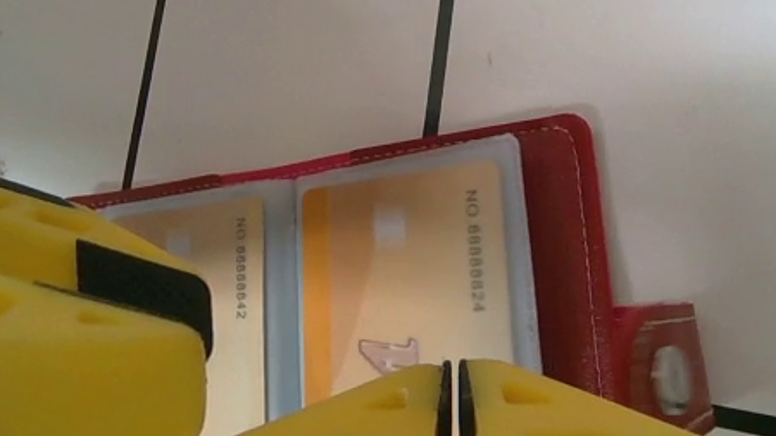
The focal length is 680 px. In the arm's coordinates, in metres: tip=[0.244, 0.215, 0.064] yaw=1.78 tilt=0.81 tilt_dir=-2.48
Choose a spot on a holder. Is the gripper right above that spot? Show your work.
Holder: pixel (563, 245)
Spot straight below the gripper: (562, 369)
Gap right in the image ≈ 0.002 m
Gap up in the image ≈ 0.025 m
Image right, in the arm's axes = (cos(yaw), sin(yaw)) = (cos(1.78), sin(1.78)) = (-0.208, 0.978)
Image up, in the arm's axes = (-sin(yaw), cos(yaw)) = (-0.978, -0.208)
Move = gap right · image right + gap up · image up = 0.002 · (-0.208, 0.978) + 0.025 · (-0.978, -0.208) = (-0.025, -0.003) m
Goal = tip + move = (0.244, 0.215) + (-0.025, -0.003) = (0.219, 0.212) m
Distance to move = √((-0.025)² + (-0.003)²) = 0.025 m
Lined up (within 0.02 m)? 0.025 ≥ 0.02, so no
